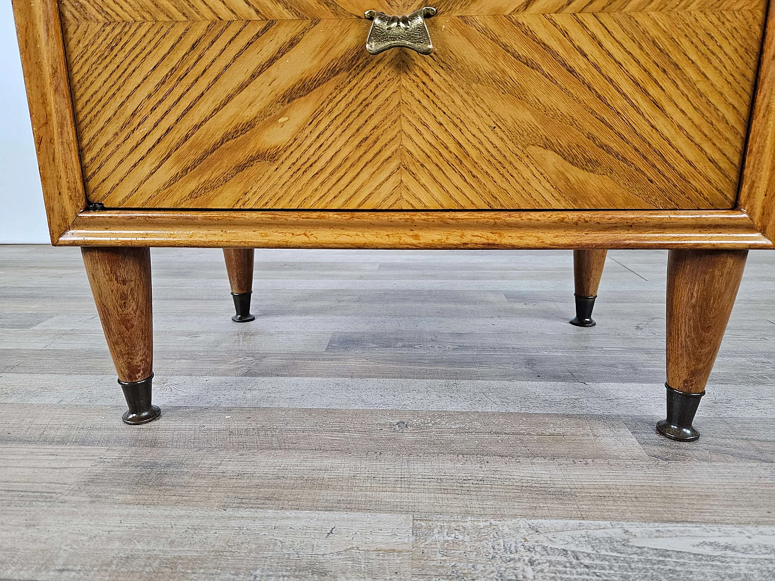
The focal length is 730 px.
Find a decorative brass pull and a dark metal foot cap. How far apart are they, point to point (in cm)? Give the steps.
Decorative brass pull: at (400, 31), depth: about 46.8 cm
Dark metal foot cap: at (680, 416), depth: about 57.0 cm
Difference across the image: about 34.2 cm
Depth difference = 57.0 - 46.8 = 10.2 cm
Distance = sqrt(difference across the image^2 + depth difference^2) = sqrt(34.2^2 + 10.2^2) = 35.7 cm
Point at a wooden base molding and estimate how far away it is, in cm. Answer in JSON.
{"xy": [421, 232], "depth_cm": 51.0}
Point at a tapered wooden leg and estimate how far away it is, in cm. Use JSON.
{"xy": [695, 328], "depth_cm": 53.7}
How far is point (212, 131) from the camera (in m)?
0.500
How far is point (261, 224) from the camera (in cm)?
51.7
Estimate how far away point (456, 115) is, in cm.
48.9
